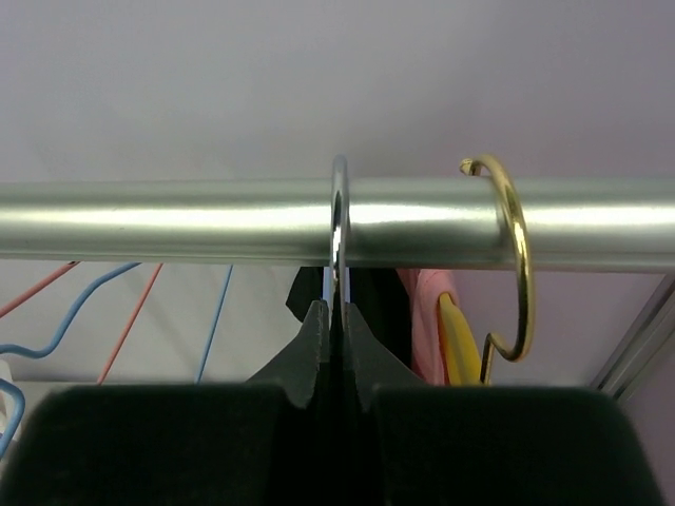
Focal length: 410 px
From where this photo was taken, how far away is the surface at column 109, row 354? roughly 61.9 cm
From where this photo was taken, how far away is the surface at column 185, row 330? roughly 54.8 cm
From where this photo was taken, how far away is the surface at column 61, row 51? roughly 27.9 cm
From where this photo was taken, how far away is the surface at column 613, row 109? roughly 28.5 cm
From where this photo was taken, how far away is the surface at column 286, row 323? roughly 51.6 cm
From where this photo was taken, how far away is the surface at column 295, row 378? roughly 8.1 cm
